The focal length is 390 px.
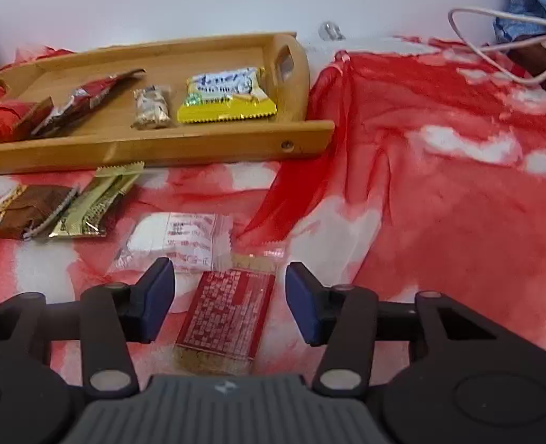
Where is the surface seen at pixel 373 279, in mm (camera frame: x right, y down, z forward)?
(52, 30, 200)

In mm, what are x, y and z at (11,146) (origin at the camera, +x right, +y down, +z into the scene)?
(-205, -55, 258)

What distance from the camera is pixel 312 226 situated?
223 millimetres

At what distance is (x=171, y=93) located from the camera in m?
0.36

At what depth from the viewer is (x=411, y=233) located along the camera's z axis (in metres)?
0.22

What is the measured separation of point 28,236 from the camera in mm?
213

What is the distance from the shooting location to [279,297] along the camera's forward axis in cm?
18.9

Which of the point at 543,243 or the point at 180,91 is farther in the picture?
the point at 180,91

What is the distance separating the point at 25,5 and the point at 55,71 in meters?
0.24

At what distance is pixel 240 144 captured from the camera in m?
0.27

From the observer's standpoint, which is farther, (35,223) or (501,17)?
(501,17)

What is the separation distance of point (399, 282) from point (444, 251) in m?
0.04

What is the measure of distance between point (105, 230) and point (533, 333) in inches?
9.95

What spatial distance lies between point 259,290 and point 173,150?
12.8 centimetres

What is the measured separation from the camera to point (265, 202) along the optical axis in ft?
0.80

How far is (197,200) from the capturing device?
0.25 metres

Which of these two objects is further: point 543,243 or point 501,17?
point 501,17

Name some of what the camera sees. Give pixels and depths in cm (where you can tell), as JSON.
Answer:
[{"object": "clear tan-edged wrapper", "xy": [229, 311]}, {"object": "slim dark-red stick packet", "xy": [92, 97], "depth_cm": 32.6}, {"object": "yellow square snack bag", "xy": [227, 94], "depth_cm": 31.1}, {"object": "white clear-wrapped cake packet", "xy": [179, 240]}, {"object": "small beige wrapped sweet", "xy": [153, 108], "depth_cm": 30.4}]
